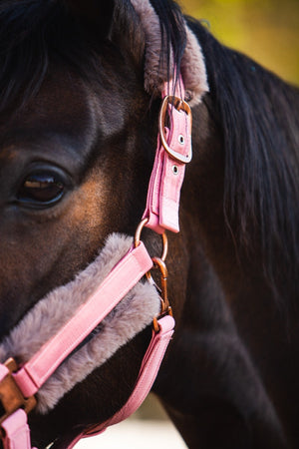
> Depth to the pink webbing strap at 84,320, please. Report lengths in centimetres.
61.2
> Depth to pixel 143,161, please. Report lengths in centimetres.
66.0
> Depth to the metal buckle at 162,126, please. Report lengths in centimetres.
64.8
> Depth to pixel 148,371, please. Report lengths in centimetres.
64.6
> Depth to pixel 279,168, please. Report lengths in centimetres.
74.8
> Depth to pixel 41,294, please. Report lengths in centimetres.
60.7
